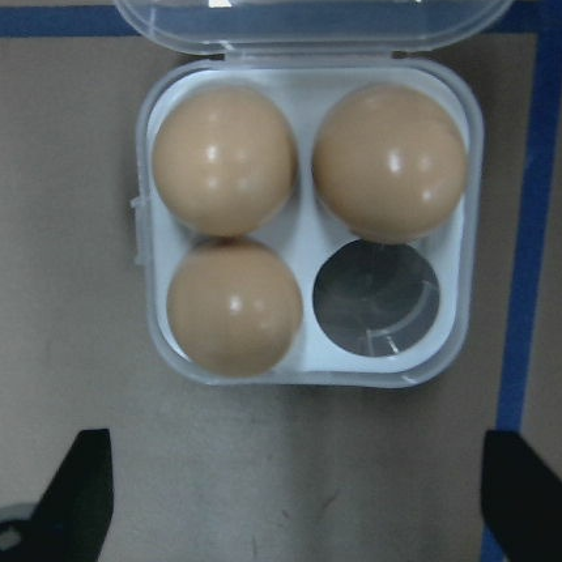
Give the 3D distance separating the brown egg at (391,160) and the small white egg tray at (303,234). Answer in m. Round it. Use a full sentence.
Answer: The distance of the brown egg at (391,160) from the small white egg tray at (303,234) is about 0.04 m.
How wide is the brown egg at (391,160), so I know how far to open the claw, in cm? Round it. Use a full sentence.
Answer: A grasp on the brown egg at (391,160) requires a jaw opening of about 4 cm.
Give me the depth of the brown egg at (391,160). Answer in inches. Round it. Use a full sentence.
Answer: The brown egg at (391,160) has a depth from the camera of 6 in.
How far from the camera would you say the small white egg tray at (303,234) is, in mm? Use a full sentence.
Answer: Relative to the camera, the small white egg tray at (303,234) sits at a depth of 191 mm.
